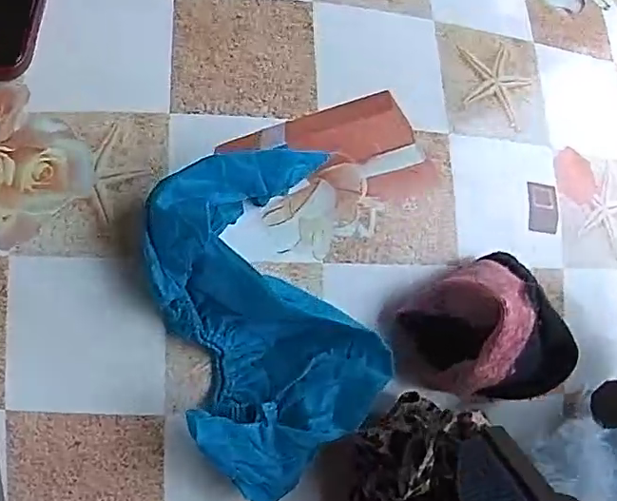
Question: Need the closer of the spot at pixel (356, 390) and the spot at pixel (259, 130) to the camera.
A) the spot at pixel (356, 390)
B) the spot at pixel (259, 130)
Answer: A

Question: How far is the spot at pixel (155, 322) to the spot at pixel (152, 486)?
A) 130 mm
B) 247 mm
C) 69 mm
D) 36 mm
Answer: C

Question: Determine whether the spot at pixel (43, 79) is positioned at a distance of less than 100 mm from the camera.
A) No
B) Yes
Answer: A

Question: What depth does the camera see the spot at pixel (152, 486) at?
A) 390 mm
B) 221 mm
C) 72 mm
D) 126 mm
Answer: B

